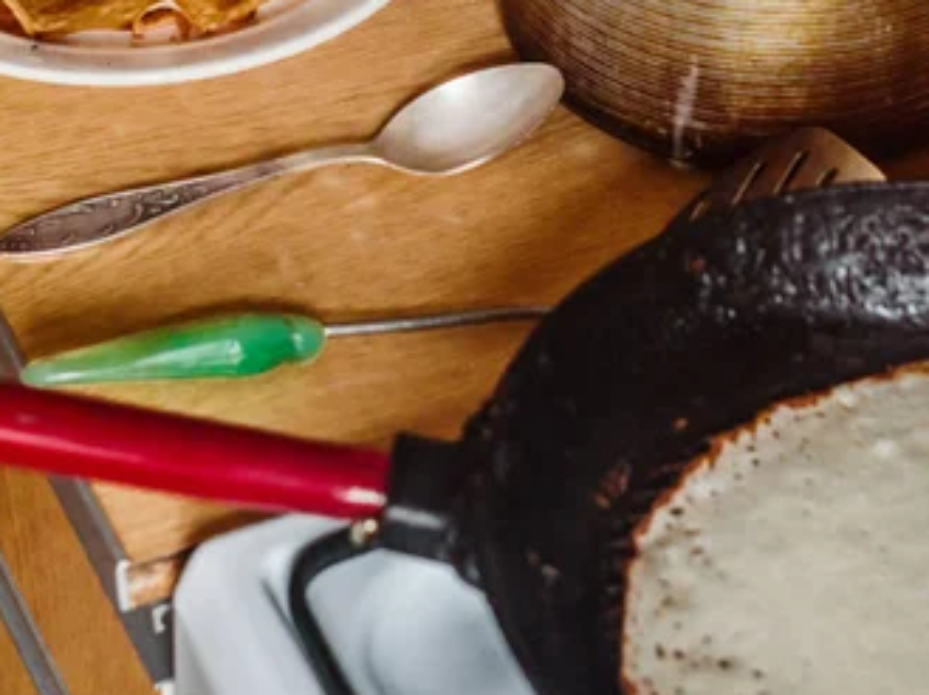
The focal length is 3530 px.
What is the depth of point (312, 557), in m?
1.067
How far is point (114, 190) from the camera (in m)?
1.185
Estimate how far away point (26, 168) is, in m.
1.193
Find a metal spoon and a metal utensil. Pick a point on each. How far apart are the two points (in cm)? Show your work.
Metal spoon: at (402, 145), depth ≈ 119.5 cm
Metal utensil: at (312, 331), depth ≈ 111.9 cm
Gap across the image ≈ 6.4 cm
Depth gap = 119.5 - 111.9 = 7.6 cm
Distance = sqrt(gap across the image^2 + depth gap^2) = sqrt(6.4^2 + 7.6^2) = 9.9 cm
